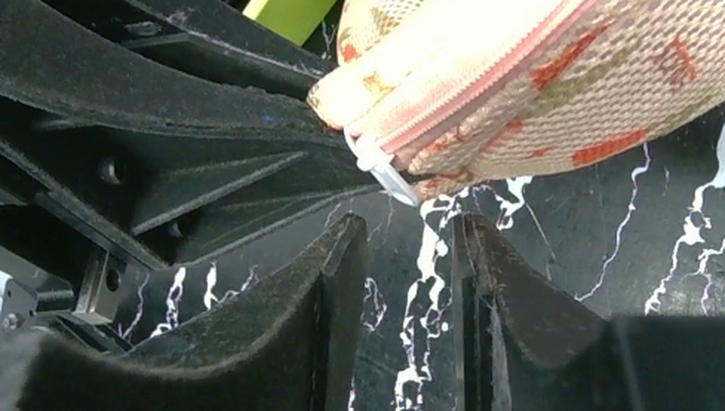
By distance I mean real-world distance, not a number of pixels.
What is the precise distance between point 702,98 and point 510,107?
5.8 centimetres

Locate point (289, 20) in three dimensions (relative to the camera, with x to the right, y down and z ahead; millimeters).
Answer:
(-39, -101, 350)

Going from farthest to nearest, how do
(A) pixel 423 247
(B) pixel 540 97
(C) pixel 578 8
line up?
(A) pixel 423 247, (B) pixel 540 97, (C) pixel 578 8

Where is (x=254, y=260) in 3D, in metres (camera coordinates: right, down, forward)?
(-0.071, 0.036, 0.449)

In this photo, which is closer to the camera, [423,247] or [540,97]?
[540,97]

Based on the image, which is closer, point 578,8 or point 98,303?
point 578,8

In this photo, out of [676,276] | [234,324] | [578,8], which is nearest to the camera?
[234,324]

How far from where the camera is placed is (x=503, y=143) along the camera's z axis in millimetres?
145

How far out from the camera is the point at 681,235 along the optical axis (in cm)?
27.8

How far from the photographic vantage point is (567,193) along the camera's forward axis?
0.31 m

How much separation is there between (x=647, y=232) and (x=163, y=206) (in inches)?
8.55

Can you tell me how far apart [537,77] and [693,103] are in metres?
0.06

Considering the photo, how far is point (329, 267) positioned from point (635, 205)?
0.23 metres

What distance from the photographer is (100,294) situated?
0.17 m

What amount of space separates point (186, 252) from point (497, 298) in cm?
11.7

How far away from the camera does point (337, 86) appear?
137 mm

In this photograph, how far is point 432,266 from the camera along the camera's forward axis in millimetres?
362

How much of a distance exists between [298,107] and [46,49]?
0.05 meters

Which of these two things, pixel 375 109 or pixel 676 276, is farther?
pixel 676 276

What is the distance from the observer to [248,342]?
3.03 inches

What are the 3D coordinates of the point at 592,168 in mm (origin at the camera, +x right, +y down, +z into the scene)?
(112, -18, 301)

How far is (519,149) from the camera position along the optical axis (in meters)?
0.15

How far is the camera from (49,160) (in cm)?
14.2
